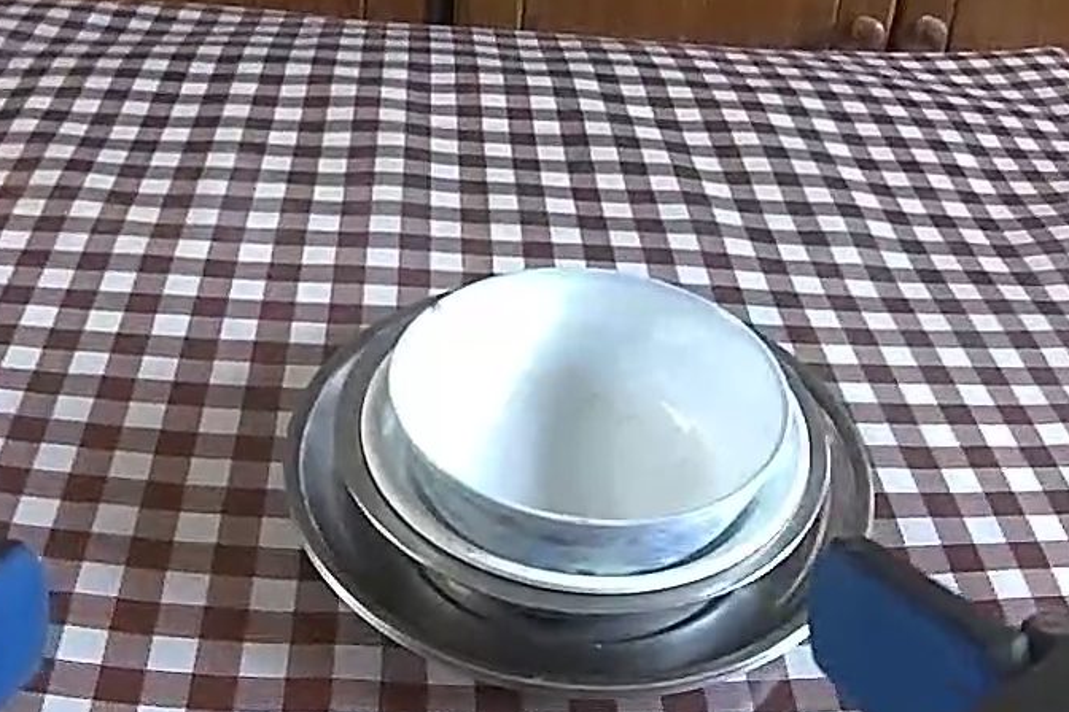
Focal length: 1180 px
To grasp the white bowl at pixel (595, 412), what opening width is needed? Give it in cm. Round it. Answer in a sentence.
That'd be about 12cm.
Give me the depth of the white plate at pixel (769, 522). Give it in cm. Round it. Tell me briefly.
35cm from the camera.
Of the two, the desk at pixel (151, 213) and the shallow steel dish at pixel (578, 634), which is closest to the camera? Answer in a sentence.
The shallow steel dish sits closer.
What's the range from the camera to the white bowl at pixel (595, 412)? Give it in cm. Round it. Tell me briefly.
Close to 39cm.
